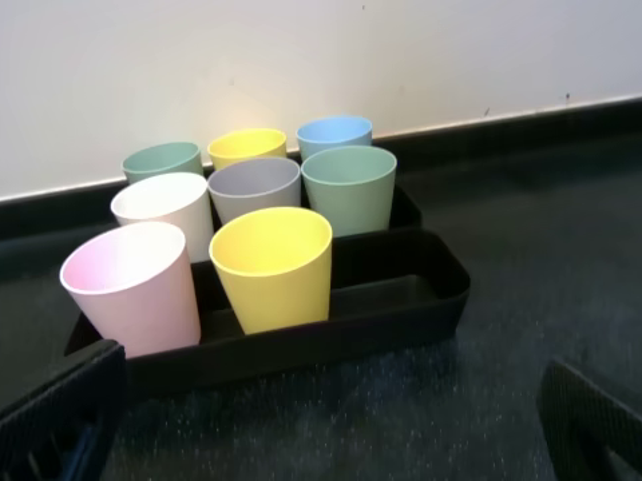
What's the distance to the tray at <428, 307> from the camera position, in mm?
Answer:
approx. 285 millimeters
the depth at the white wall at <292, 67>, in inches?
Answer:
approx. 19.0 inches
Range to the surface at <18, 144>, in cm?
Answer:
approx. 47.7 centimeters
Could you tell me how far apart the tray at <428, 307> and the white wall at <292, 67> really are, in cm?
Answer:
approx. 32.5 centimeters
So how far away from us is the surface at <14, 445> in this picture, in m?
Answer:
approx. 0.062 meters
